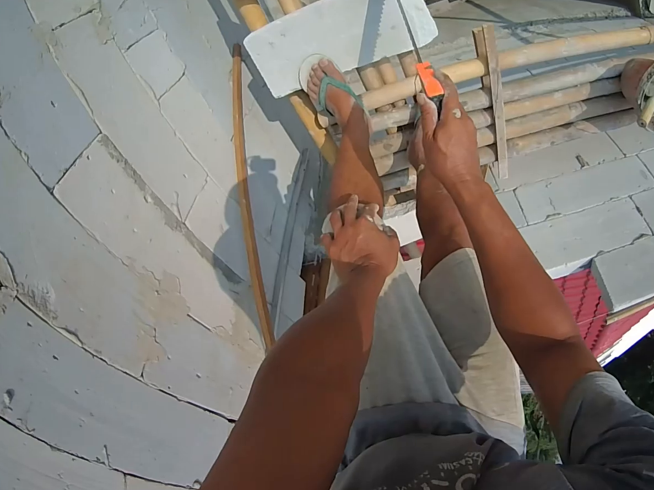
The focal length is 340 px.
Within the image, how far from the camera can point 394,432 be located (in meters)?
0.450

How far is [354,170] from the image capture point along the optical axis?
27.00 inches

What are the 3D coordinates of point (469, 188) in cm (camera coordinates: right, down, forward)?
(18.1, -7.2, 40.1)

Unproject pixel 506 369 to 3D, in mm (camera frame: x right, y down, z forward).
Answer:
(277, 209, 463)

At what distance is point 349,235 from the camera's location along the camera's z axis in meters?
0.526

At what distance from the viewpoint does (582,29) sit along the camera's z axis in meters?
1.497

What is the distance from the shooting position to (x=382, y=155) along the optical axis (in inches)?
38.82

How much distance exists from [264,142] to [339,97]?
1.781 ft

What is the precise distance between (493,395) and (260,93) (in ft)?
4.334

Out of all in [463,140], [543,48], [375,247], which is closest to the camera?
[463,140]

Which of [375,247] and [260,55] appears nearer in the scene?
[375,247]

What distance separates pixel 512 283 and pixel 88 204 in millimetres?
727

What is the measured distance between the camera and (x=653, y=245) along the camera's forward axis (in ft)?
2.330

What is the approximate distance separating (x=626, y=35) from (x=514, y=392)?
1028 mm

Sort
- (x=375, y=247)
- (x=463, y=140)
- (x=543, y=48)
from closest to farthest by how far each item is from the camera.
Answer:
(x=463, y=140) → (x=375, y=247) → (x=543, y=48)

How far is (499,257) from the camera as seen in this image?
0.354m

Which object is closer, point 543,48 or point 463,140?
point 463,140

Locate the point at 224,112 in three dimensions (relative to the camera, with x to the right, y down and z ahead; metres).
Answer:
(-0.359, -0.431, 1.039)

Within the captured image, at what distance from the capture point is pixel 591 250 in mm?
835

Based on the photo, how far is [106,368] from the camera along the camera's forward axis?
1.624 ft

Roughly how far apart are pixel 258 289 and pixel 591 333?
3534 millimetres

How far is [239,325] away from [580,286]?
2737mm
